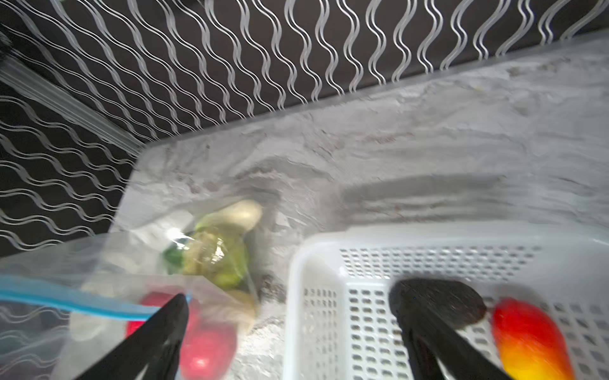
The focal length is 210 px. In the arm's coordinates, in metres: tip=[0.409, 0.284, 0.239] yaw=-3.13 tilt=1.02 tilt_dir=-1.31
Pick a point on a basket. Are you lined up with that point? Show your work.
Basket: pixel (540, 264)
Where the gripper would land if it went straight down: (354, 307)
Gap right in the image ≈ 0.170 m
Gap up in the image ≈ 0.029 m
Image right, in the arm's axes = (cos(yaw), sin(yaw)) = (cos(-3.13), sin(-3.13)) = (-1.000, -0.012)
Image up, in the arm's axes = (-sin(yaw), cos(yaw)) = (0.012, -1.000)
Move = gap right × image right + gap up × image up = 0.170 × (-1.000, -0.012) + 0.029 × (0.012, -1.000) = (-0.170, -0.031) m
Target = tip + move = (0.409, 0.284) + (-0.170, -0.031) = (0.239, 0.253) m
Distance to move = √((-0.170)² + (-0.031)²) = 0.173 m
Lined up (within 0.02 m)? 0.173 ≥ 0.02, so no
